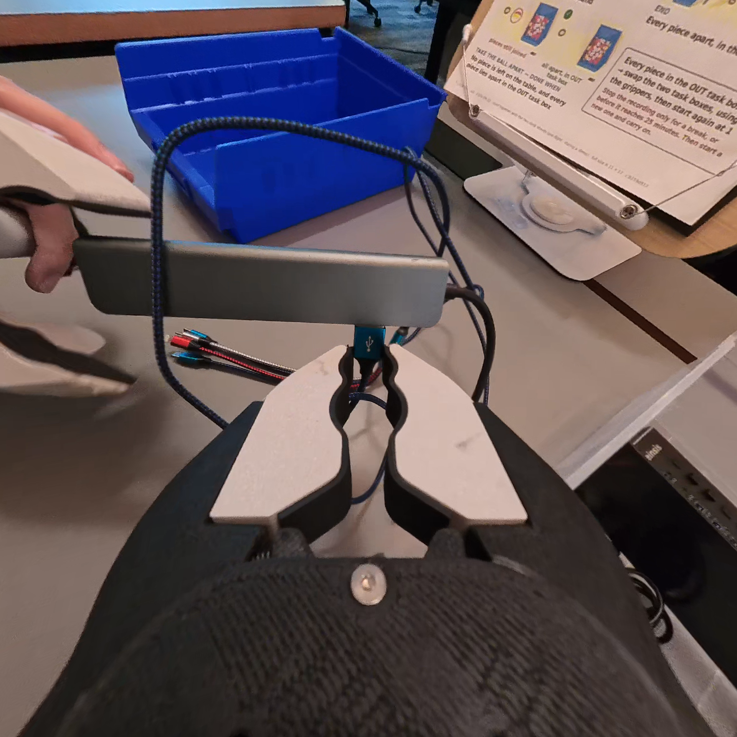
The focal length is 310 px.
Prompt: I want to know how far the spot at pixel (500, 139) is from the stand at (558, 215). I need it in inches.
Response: About 6.3 inches

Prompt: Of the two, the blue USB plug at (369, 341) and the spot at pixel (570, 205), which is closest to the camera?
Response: The blue USB plug at (369, 341)

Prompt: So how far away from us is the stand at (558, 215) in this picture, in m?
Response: About 0.424 meters

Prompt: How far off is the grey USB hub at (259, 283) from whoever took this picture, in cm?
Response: About 11.9 centimeters

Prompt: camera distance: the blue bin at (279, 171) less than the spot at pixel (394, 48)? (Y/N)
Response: Y

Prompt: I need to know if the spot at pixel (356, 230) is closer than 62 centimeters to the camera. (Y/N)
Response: Y

